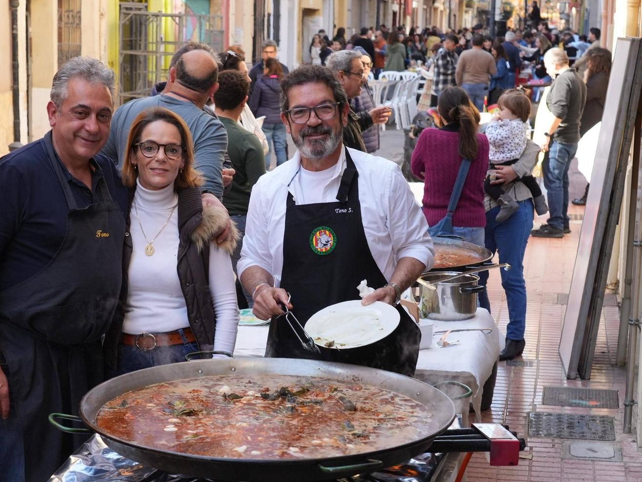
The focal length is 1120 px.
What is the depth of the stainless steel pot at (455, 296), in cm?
535.2
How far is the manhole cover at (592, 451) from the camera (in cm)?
568.0
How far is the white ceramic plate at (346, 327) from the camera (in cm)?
337.1
